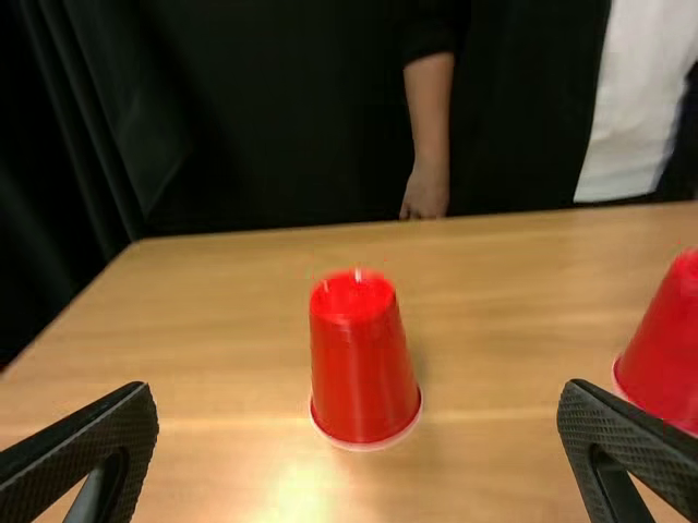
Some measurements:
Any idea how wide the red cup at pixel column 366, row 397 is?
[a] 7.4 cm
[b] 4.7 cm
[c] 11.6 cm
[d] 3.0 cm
a
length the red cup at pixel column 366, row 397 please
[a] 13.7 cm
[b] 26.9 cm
a
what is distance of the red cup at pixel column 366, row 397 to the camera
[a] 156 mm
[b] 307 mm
b
